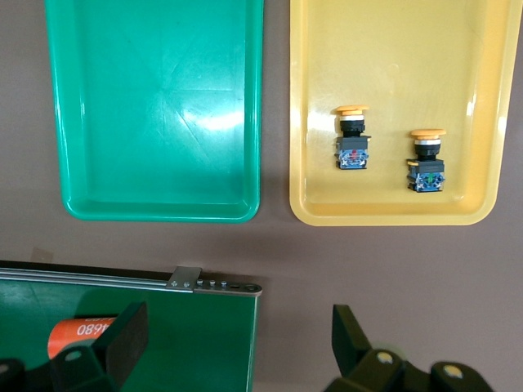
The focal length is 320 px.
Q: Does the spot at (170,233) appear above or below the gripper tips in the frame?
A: The spot at (170,233) appears above the gripper tips in the frame.
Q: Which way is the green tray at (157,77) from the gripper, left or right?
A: Should be left.
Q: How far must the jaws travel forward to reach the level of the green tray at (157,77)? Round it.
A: 26cm ahead.
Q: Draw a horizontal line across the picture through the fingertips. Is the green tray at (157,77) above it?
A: Yes.
